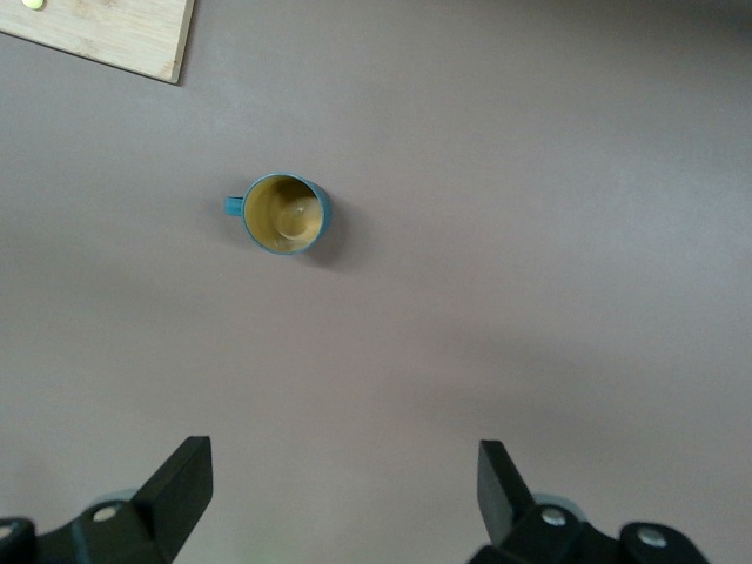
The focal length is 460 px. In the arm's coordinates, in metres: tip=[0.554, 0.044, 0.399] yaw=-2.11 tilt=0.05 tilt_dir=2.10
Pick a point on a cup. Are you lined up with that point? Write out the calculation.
Cup: at (286, 210)
Going straight down, the gripper lands at: (374, 281)
Error right in the image: about -0.105 m
Error up in the image: about 0.085 m
Image right, in the arm's axes = (cos(yaw), sin(yaw)) = (cos(-2.11), sin(-2.11)) = (-0.513, -0.858)
Image up, in the arm's axes = (-sin(yaw), cos(yaw)) = (0.858, -0.513)
Move = error right * image right + error up * image up = -0.105 * (-0.513, -0.858) + 0.085 * (0.858, -0.513) = (0.127, 0.046) m
Target = tip + move = (0.554, 0.044) + (0.127, 0.046) = (0.681, 0.090) m
Length of the move = sqrt(0.127^2 + 0.046^2) = 0.135 m
Lined up (within 0.02 m)? 0.135 >= 0.02, so no
